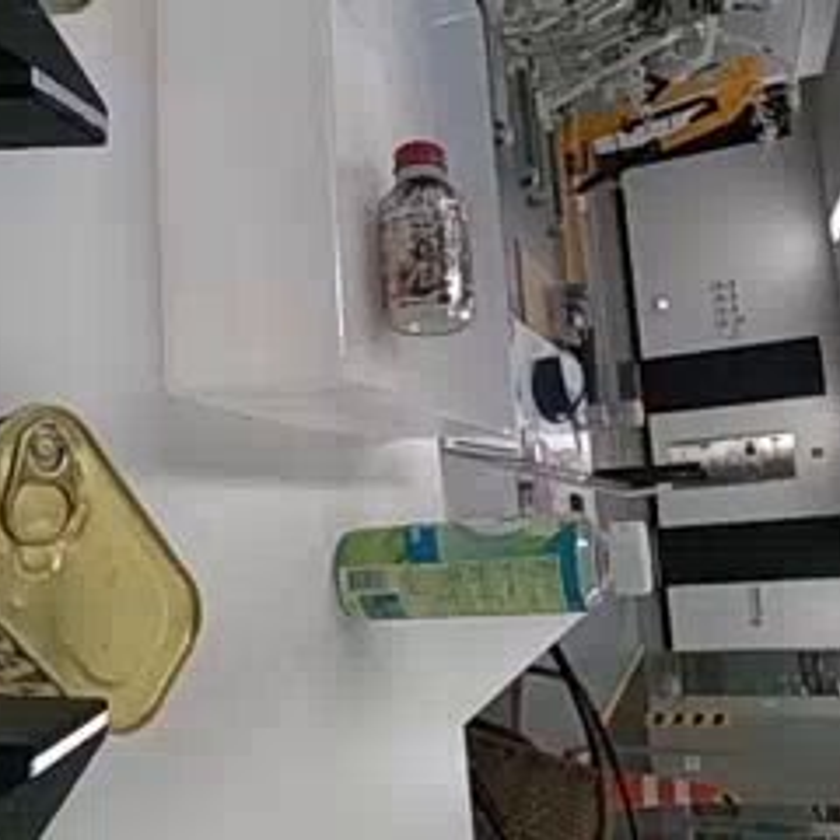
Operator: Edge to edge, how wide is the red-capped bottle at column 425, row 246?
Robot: about 63 mm
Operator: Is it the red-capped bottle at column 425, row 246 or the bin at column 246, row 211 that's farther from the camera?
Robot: the red-capped bottle
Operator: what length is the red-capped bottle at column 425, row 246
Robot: about 137 mm
